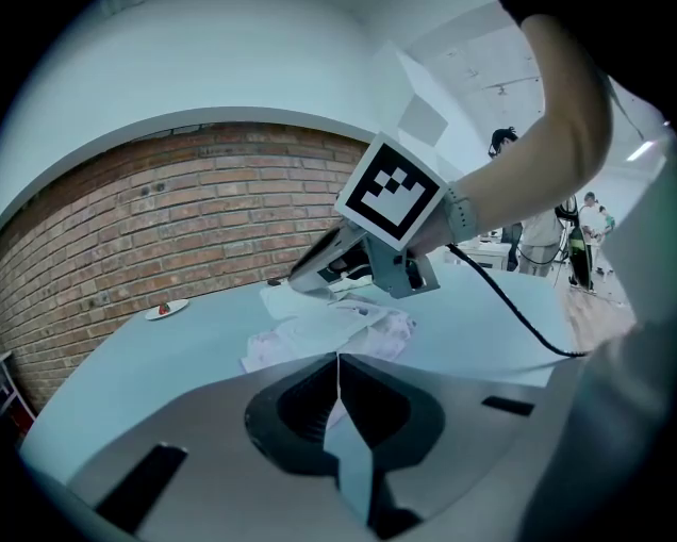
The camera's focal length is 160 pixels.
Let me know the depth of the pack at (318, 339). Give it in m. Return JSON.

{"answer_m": 0.135}

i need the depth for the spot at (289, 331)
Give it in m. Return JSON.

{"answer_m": 0.144}

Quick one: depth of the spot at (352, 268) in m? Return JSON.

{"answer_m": 0.168}

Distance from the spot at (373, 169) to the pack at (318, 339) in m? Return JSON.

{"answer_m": 0.140}

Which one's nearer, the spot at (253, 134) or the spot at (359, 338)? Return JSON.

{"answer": "spot at (359, 338)"}

